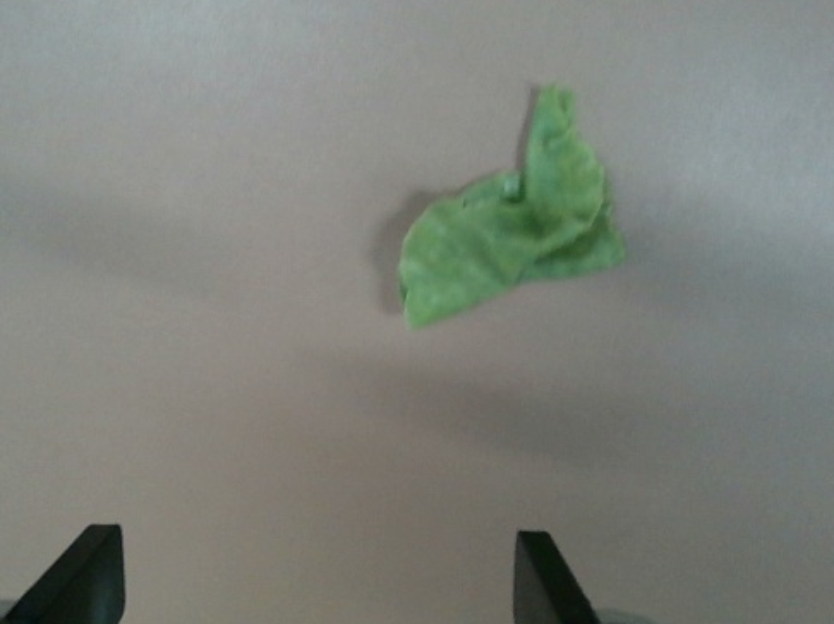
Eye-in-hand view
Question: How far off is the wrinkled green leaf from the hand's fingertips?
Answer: 20.0 cm

